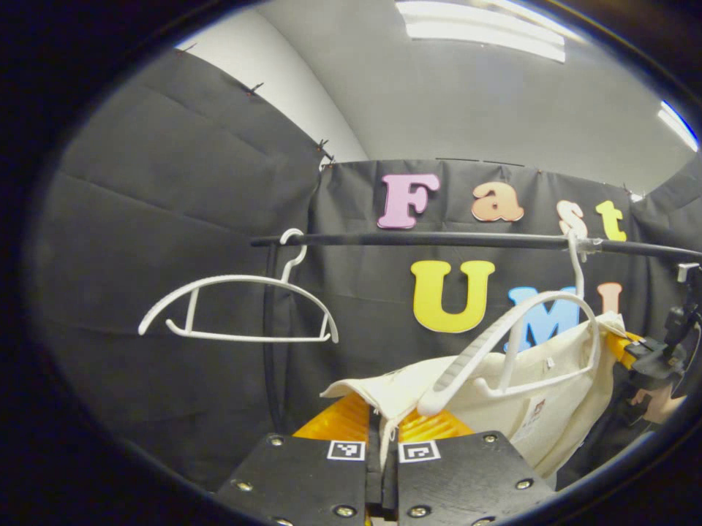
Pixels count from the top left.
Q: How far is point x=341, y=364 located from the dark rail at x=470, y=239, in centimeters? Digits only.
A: 86.1
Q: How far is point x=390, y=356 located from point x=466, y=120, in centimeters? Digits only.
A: 266.5
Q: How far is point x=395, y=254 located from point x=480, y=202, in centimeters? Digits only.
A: 52.9
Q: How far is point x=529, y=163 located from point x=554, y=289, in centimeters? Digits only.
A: 260.8
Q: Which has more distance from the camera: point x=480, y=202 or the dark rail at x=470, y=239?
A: point x=480, y=202
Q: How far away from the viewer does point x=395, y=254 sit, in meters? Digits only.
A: 1.041
